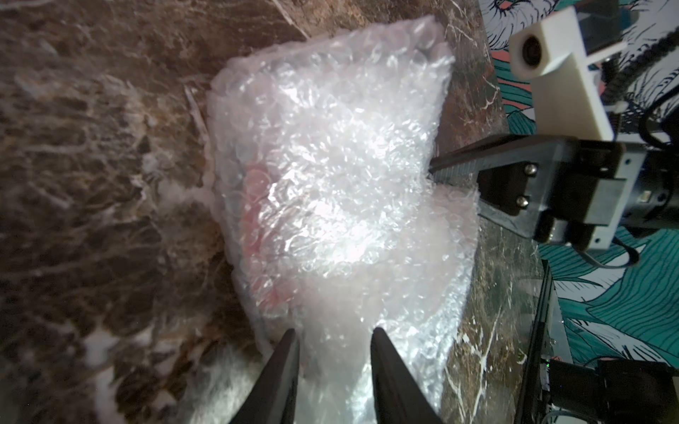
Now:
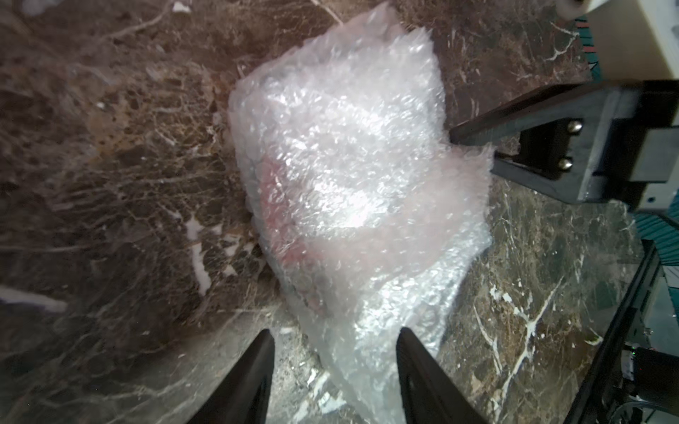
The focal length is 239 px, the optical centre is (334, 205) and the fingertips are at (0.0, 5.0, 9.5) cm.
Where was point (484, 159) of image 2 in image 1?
[471, 202]
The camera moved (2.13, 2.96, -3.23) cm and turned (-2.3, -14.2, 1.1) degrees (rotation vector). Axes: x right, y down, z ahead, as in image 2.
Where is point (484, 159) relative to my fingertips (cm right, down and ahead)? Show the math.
In image 1: (471, 202)
Lens distortion: small
With the camera's turn undone = (471, 202) rotated by (2.3, 14.2, -1.1) degrees = (565, 187)
Disparity in x = 565 − 484 = 81 px
Pixels from centre = 565 − 334 = 231 px
Depth = (focal length × move right − pixels from centre × move ahead) ÷ disparity = (239 × 2.13 − 231 × (-3.23)) ÷ 81 = (509.07 − (-746.13)) ÷ 81 = 1255.2 ÷ 81 = 15.5 cm
Right of the camera ≈ 9.8 cm
Down from the camera ≈ -2.8 cm
From the fingertips = (right, down, depth) − fingertips = (9.8, -2.8, 15.5) − (0.0, 5.0, 9.5) = (9.8, -7.8, 6.0) cm
Between the fingers? no
